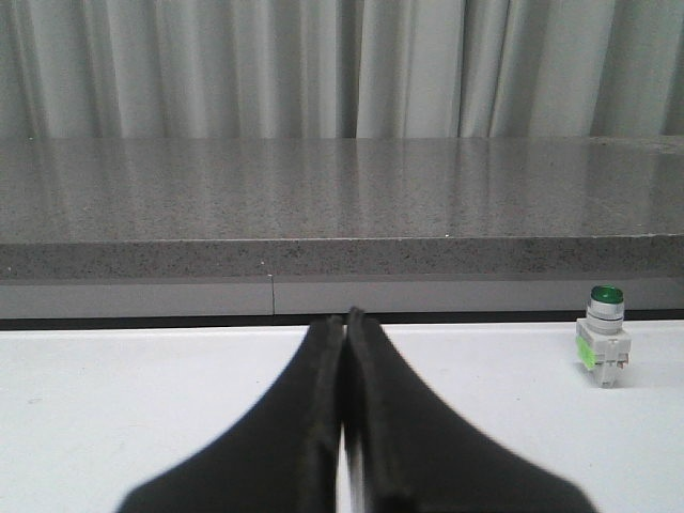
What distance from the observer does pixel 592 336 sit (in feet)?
1.415

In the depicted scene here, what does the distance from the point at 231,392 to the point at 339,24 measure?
2.665 feet

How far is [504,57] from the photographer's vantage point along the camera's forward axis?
3.487 feet

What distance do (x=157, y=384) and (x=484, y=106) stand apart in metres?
0.879

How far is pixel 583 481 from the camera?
0.345 m

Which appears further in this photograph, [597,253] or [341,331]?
[597,253]

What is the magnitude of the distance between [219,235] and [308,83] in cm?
65.7

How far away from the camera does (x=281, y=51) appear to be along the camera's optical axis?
1062mm

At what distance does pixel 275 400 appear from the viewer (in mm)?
84

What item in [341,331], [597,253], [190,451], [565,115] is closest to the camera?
[341,331]

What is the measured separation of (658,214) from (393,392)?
597 millimetres

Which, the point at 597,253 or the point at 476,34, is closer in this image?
the point at 597,253

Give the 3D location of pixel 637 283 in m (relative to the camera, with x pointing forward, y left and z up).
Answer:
(0.537, -0.300, -0.052)

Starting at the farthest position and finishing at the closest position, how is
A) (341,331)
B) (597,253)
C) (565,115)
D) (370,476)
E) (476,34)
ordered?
1. (565,115)
2. (476,34)
3. (597,253)
4. (341,331)
5. (370,476)

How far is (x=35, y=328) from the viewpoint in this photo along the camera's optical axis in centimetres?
54.4

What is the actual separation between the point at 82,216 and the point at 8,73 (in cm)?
68.5

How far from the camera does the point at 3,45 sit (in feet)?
3.426

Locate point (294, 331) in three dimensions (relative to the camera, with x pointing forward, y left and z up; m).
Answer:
(0.534, 0.049, -0.101)

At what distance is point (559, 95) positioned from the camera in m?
1.138

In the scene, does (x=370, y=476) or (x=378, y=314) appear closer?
(x=370, y=476)

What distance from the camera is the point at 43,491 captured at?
34.1 cm

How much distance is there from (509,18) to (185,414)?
955 millimetres

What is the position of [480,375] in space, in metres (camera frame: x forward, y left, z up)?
(0.458, -0.120, -0.124)
